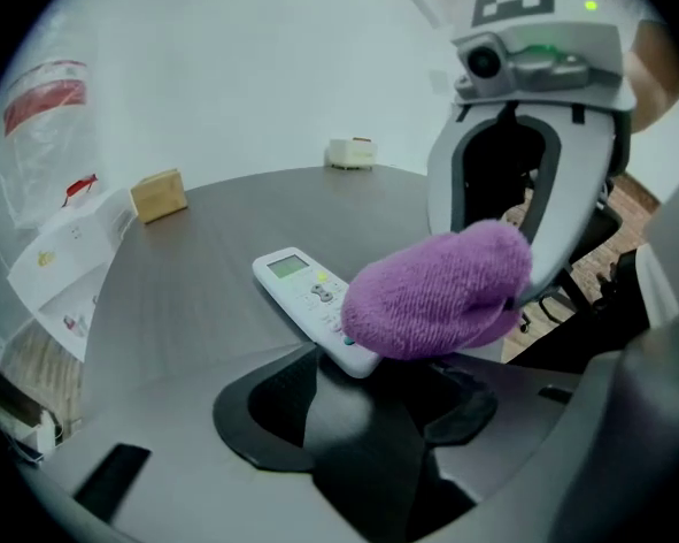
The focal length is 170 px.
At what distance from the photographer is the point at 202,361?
0.096m

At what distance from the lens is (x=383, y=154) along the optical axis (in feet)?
3.205

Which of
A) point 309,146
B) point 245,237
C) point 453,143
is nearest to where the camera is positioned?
point 453,143

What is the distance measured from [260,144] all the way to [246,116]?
11.6cm

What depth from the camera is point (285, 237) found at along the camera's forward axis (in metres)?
0.219

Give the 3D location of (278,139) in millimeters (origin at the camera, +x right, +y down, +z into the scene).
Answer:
(-253, -521, 567)

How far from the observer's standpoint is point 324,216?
276 millimetres

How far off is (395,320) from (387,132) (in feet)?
4.172

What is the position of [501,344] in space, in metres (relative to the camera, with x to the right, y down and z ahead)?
(0.134, 0.065, 0.105)

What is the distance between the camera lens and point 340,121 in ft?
2.223

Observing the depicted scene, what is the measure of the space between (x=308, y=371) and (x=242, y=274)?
134mm

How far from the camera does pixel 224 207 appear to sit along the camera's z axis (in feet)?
1.014

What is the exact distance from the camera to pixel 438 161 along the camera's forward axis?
0.092 m

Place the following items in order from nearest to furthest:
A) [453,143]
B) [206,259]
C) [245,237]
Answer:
[453,143] < [206,259] < [245,237]

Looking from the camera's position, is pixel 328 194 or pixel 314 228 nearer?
pixel 314 228

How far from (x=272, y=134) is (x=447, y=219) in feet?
2.466

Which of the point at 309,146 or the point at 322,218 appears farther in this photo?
the point at 309,146

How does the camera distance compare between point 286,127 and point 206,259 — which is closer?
point 206,259

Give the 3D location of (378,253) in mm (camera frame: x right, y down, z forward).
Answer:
(46, -21, 198)

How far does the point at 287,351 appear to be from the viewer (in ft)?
0.214

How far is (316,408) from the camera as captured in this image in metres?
0.084

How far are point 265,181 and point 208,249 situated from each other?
39.6 cm

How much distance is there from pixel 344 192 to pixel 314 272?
1.057ft
